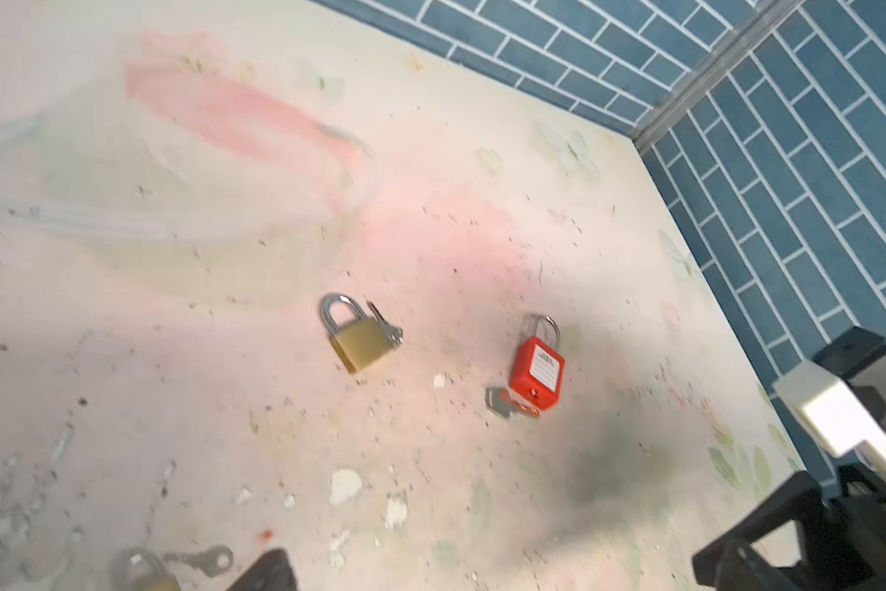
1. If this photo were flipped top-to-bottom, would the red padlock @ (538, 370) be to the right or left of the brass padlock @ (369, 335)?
Right
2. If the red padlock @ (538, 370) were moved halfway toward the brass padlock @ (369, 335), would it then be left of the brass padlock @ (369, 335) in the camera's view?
No
